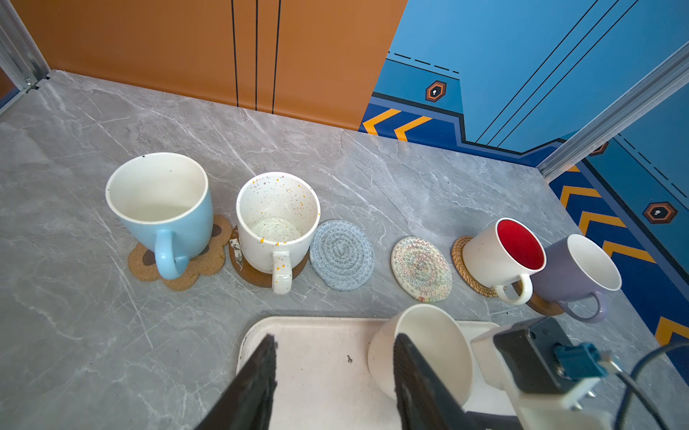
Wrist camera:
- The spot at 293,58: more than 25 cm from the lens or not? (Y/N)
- Y
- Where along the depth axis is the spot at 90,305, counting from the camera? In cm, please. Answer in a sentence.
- In camera coordinates, the spot at 90,305 has a depth of 25.9 cm.
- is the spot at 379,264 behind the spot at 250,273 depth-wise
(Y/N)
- Y
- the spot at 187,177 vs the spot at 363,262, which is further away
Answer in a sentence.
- Of the spot at 187,177 and the spot at 363,262, the more distant from the viewpoint is the spot at 363,262.
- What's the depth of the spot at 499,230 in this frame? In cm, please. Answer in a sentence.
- The spot at 499,230 lies at roughly 40.4 cm from the camera.
